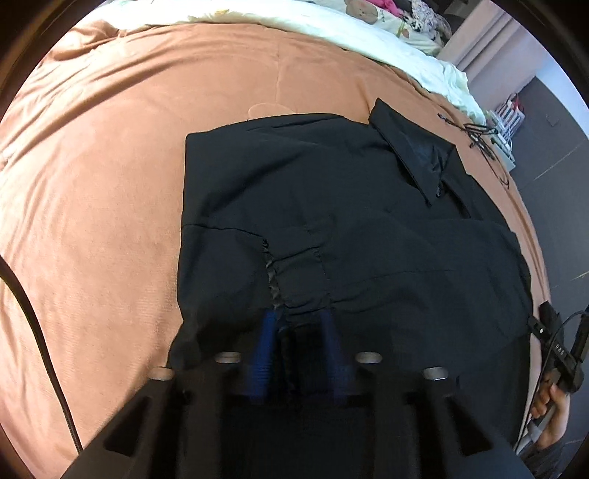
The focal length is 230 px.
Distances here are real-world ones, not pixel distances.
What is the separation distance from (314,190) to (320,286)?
0.070m

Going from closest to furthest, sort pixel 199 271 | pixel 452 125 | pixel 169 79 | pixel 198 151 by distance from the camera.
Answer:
pixel 199 271
pixel 198 151
pixel 169 79
pixel 452 125

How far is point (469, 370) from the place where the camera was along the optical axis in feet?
0.475

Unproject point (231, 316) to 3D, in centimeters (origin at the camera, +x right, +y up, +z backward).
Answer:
(-3.3, -3.3, -11.3)

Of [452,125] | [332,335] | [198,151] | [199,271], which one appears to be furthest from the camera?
[452,125]

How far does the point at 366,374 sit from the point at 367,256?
98 mm

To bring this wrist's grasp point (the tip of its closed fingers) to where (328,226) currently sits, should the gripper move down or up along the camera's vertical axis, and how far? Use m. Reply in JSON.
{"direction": "up", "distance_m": 0.053}

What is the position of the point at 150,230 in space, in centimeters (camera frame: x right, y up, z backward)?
(-9.4, 1.5, -12.6)

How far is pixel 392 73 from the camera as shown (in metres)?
0.391

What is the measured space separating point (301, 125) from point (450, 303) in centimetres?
21.5

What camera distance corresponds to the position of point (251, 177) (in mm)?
144

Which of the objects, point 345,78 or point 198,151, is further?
point 345,78

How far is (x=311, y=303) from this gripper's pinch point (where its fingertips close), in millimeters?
11

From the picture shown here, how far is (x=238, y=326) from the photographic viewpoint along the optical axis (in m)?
0.111

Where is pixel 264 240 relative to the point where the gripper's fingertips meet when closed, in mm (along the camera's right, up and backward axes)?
(-19, 43, -10)

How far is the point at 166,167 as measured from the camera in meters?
0.144

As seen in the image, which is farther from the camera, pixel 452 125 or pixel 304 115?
pixel 452 125

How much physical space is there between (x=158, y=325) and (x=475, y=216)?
37.6cm

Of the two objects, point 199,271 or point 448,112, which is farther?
point 448,112

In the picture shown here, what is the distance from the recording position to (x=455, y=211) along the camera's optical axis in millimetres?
228

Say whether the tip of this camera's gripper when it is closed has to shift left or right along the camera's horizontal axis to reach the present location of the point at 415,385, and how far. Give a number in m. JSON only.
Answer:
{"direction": "right", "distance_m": 0.040}

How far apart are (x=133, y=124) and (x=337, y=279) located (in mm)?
228

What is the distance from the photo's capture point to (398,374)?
6.3 centimetres

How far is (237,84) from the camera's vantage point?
0.667ft

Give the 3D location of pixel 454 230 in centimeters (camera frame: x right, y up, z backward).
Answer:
(17.4, 2.5, -20.3)

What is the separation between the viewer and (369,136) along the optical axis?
0.214m

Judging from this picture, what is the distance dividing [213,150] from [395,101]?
13.91 inches
